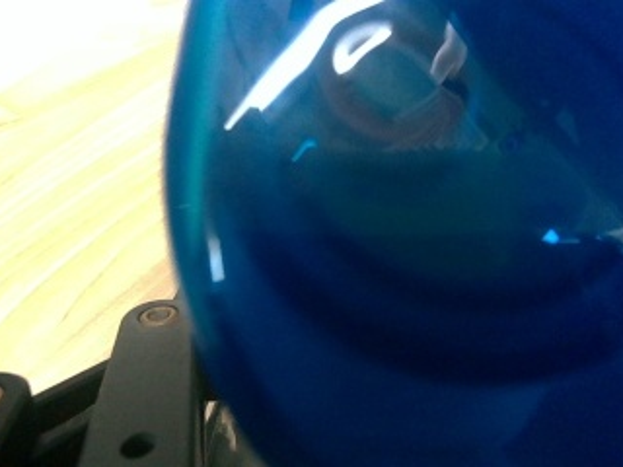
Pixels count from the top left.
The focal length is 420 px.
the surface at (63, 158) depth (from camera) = 22.1 centimetres
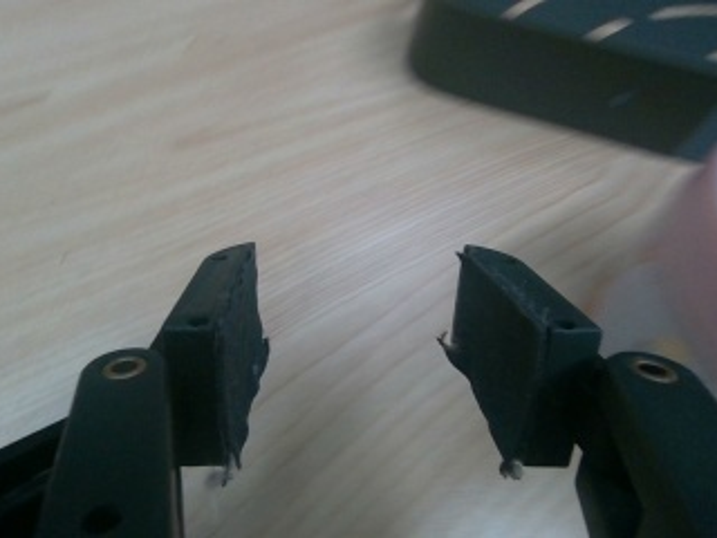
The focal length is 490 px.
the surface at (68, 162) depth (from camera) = 17.4 centimetres
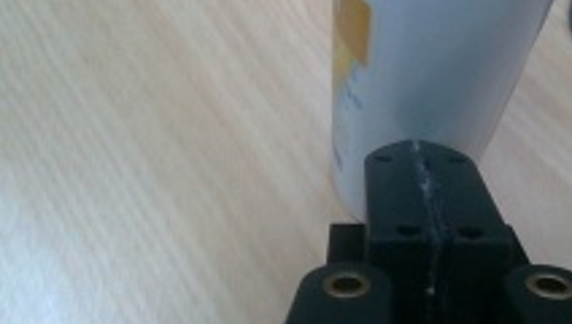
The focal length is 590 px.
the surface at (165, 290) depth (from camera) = 13.3 centimetres
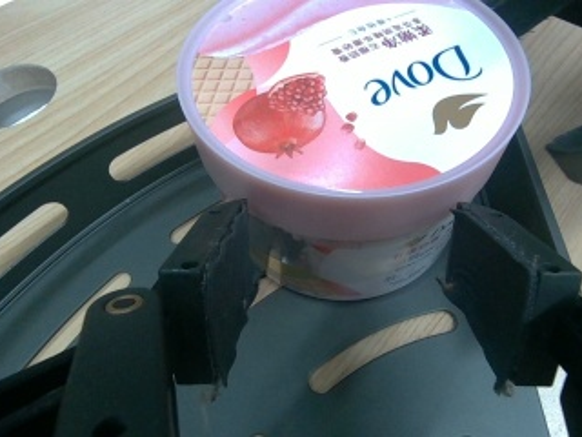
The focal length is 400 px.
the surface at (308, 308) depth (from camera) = 14.6 centimetres
